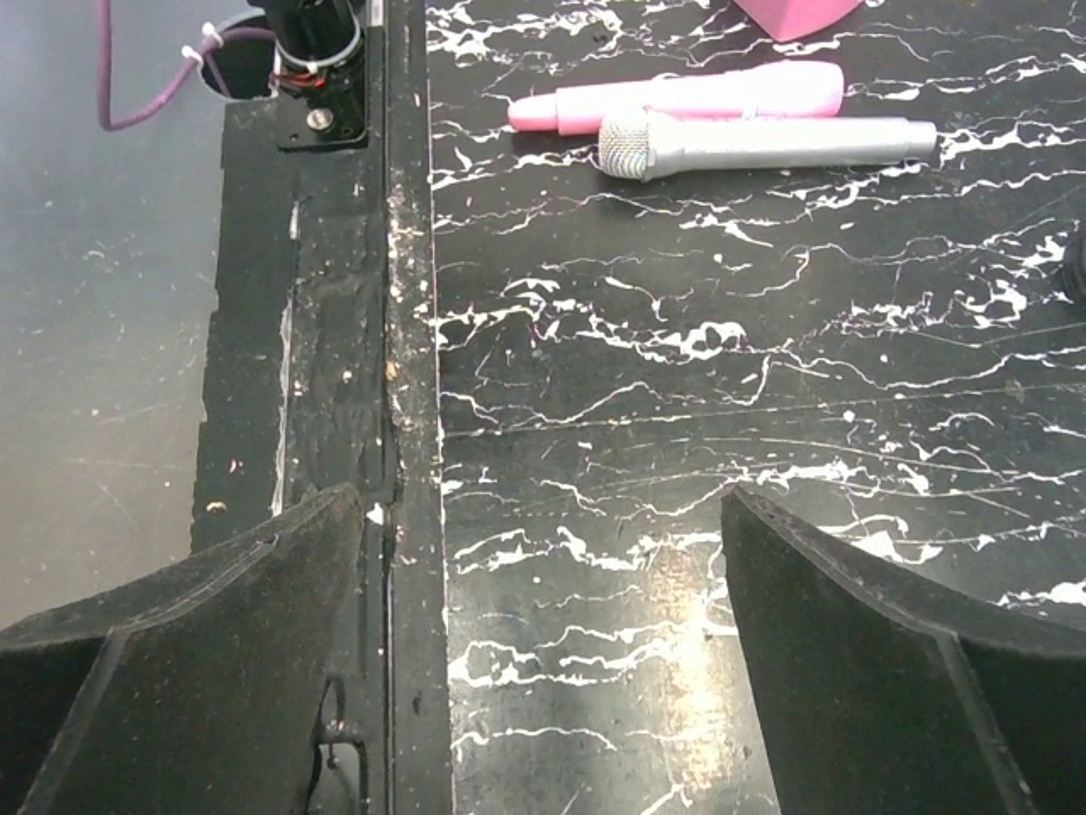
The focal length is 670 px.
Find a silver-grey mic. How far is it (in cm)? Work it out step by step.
Pixel: (647, 145)
Edges: (599, 144), (935, 144)
Apparent size = 935 - 599 = 336 px
Actual size ≈ 23.7 cm
Distance = focal length · actual size / apparent size = 670 · 23.7 / 336 = 47.3 cm
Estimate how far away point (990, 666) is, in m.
0.060
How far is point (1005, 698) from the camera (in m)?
0.058
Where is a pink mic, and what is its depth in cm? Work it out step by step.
Pixel: (783, 89)
Edges: (509, 110), (843, 86)
Apparent size = √((843 - 509)² + (110 - 86)²) = 335 px
Actual size ≈ 23.5 cm
Distance = focal length · actual size / apparent size = 670 · 23.5 / 335 = 47.0 cm
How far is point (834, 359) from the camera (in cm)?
42.8
